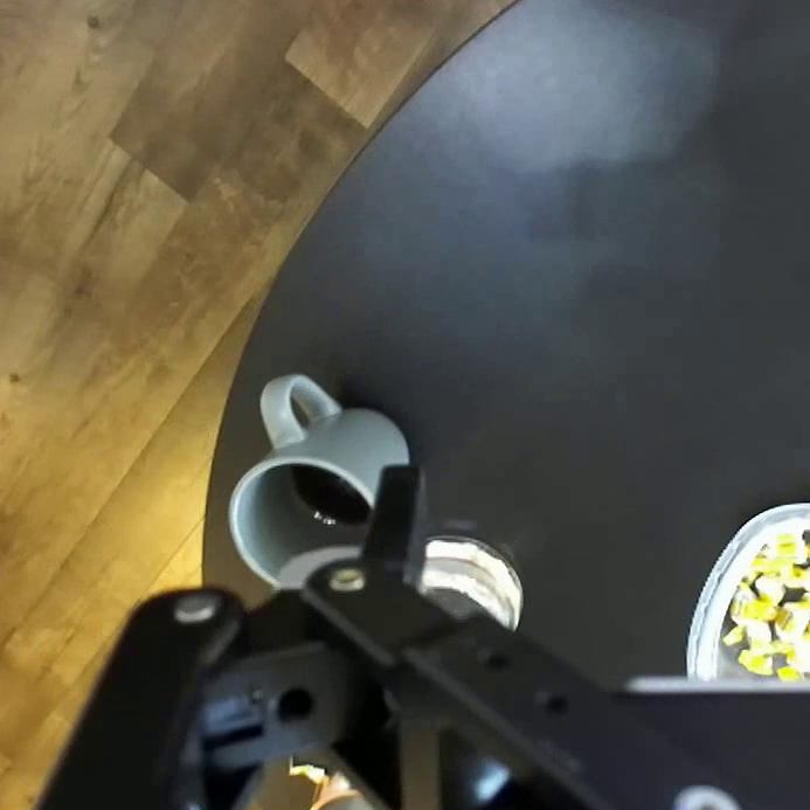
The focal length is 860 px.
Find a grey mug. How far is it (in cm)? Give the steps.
Position in the image: (305, 492)
Edges: (259, 576), (344, 408)
Apparent span = √((344 − 259)² + (576 − 408)²) = 188 px
Physical span ≈ 11.0 cm
Distance = focal length × physical span ÷ apparent span = 860 × 11.0 ÷ 188 = 50.3 cm
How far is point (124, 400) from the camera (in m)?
1.44
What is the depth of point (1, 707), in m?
1.71
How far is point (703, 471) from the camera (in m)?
0.54
